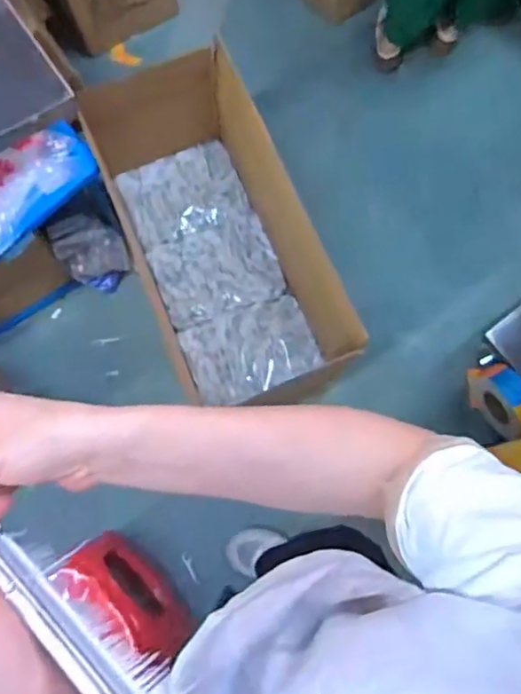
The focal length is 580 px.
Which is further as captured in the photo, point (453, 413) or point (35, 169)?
point (453, 413)

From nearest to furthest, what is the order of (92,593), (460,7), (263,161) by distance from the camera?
(92,593) < (263,161) < (460,7)

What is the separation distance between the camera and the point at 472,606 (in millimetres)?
267

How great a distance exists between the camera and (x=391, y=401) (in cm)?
166.6

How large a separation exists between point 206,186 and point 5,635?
121.8 centimetres

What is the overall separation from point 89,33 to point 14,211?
820 mm

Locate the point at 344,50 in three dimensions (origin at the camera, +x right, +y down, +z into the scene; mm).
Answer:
(236, -830, 1572)

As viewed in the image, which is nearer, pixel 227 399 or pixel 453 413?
pixel 227 399

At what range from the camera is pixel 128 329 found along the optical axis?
145.8cm

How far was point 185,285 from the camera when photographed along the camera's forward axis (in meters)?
1.355

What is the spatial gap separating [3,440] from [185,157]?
1.209 m

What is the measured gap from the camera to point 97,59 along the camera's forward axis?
5.265 feet

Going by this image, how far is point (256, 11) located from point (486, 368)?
3.897 ft

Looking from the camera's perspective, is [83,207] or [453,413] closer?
[83,207]

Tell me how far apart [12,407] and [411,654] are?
9.95 inches

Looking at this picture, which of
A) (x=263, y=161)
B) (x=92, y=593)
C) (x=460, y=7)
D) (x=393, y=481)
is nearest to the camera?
(x=393, y=481)

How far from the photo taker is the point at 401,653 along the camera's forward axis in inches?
10.87

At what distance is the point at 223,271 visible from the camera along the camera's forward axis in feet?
4.486

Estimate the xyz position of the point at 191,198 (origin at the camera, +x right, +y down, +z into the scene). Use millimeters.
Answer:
(-169, -365, 1405)

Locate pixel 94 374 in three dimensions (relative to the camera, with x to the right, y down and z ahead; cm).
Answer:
(-41.4, 6.7, 146.9)

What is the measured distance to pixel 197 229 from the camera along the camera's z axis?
1.386 meters

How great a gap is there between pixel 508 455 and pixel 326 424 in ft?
3.338

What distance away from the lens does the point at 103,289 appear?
1453 mm
